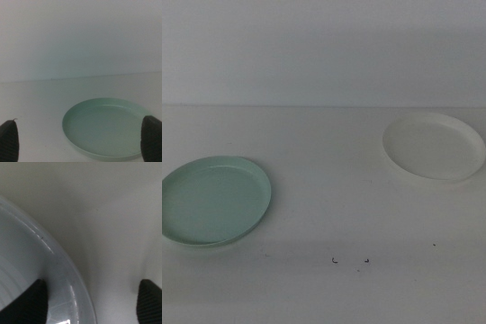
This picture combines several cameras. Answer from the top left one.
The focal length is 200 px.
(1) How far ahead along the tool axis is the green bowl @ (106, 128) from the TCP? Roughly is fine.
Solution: 249 millimeters
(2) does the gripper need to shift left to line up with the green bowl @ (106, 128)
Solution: nope
